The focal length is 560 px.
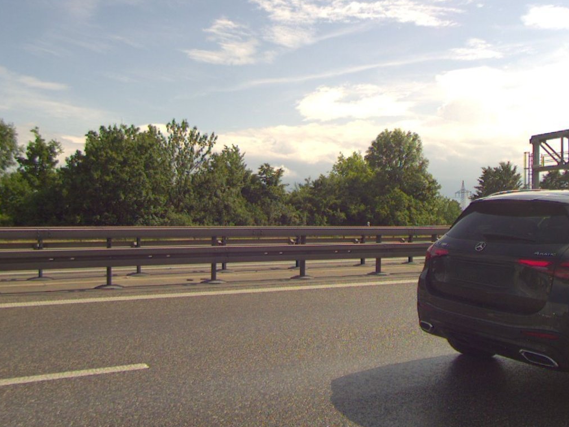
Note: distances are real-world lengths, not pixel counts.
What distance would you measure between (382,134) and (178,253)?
3920 cm

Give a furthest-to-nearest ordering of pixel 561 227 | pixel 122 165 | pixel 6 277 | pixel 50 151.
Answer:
pixel 50 151, pixel 122 165, pixel 6 277, pixel 561 227

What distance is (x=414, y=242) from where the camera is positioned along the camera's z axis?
459 cm

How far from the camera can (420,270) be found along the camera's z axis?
454 cm

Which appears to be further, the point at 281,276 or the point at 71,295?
the point at 281,276

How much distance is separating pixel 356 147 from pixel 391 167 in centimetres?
1236

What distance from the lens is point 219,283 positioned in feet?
32.2

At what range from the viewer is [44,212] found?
3275cm

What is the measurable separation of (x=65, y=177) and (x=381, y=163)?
25.0 meters

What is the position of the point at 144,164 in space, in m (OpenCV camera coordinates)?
(-8.93, -3.00, 35.25)

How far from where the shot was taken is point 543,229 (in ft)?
13.1

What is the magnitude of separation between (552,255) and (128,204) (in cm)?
3198

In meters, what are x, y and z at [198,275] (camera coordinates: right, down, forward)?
(-1.67, 1.16, 10.72)

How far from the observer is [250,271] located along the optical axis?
12.1 metres

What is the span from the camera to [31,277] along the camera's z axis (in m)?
10.7

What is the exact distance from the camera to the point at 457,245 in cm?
432

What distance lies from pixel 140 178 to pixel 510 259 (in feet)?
102

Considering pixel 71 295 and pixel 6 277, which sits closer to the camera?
pixel 71 295

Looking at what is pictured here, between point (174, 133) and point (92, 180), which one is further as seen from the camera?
point (174, 133)

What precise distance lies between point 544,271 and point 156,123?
1433 inches

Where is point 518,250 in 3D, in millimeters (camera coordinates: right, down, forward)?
(1648, 250, 3951)

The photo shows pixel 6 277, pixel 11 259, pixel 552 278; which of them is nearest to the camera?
pixel 552 278

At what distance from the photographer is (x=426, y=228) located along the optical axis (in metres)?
4.53
